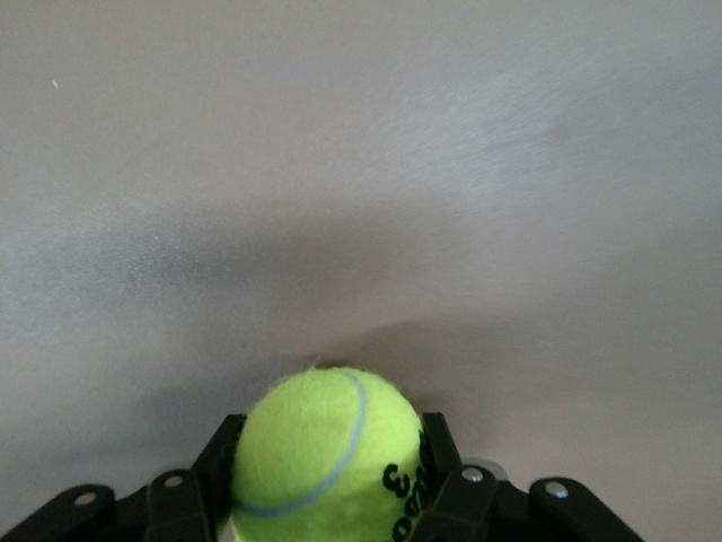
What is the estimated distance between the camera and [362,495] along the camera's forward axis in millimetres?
114

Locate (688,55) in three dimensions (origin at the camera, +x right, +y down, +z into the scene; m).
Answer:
(0.121, -0.080, 0.161)

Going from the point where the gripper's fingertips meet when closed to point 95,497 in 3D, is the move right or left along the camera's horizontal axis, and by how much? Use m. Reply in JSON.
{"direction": "left", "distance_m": 0.053}

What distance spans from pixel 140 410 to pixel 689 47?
0.855 ft

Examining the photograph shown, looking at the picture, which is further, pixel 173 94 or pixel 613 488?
pixel 613 488

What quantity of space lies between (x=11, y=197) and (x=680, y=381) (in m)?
0.28

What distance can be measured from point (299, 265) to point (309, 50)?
0.268ft

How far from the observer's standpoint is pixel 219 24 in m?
0.16

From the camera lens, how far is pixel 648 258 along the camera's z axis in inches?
6.79

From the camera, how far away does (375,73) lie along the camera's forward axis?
0.16m

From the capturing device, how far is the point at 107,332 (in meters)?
0.18

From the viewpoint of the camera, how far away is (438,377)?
0.18 meters

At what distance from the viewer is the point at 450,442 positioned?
13.3 cm

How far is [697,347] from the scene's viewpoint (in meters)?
0.18

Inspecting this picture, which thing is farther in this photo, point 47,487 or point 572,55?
point 47,487

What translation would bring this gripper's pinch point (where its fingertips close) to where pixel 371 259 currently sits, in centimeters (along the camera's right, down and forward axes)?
(1.4, -6.5, 1.1)

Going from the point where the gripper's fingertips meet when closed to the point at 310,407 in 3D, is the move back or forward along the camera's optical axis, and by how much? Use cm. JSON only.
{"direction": "back", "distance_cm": 3.7}

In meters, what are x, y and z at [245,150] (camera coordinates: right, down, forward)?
(-0.046, -0.047, 0.169)

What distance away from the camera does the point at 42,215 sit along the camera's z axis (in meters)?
0.17

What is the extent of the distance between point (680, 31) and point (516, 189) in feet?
0.27

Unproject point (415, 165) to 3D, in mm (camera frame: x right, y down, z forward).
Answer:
(20, -41, 169)

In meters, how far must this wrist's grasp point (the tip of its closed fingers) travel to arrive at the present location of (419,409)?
0.04

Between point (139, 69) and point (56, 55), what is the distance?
3.2 cm

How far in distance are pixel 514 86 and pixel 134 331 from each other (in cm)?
18.0
